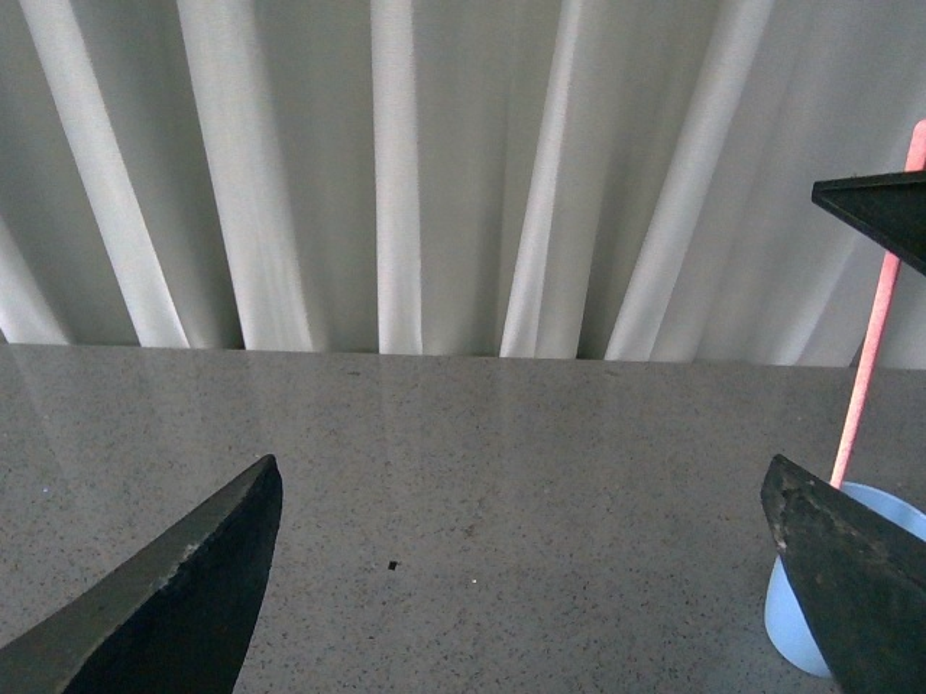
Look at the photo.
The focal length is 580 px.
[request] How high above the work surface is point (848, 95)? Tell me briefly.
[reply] Its height is 11.1 inches.
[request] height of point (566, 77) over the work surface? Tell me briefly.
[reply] Its height is 11.7 inches.
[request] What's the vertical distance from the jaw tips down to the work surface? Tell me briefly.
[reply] The tips are 10.9 inches up.
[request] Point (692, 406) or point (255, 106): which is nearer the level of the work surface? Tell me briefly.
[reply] It's point (692, 406).
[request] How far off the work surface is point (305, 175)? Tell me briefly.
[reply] Its height is 7.9 inches.
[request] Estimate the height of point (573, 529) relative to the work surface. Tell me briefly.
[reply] It's 0.0 inches up.
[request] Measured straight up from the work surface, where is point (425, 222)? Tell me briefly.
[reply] It's 6.4 inches up.
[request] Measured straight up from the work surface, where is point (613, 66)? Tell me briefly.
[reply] It's 12.0 inches up.
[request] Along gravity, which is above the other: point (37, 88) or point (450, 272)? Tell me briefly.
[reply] Point (37, 88) is higher.
